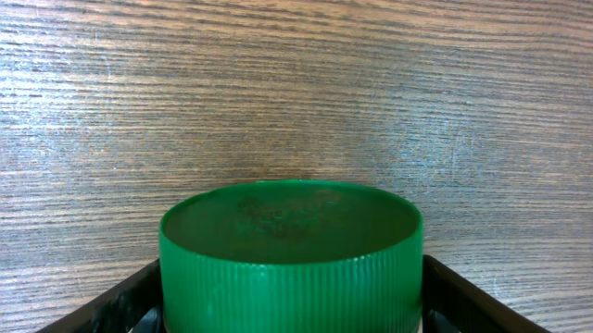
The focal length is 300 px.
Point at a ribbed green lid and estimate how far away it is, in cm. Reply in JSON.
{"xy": [297, 280], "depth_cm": 5.7}
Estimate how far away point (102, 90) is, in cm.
9.7
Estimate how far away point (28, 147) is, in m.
0.095
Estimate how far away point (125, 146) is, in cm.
10.1
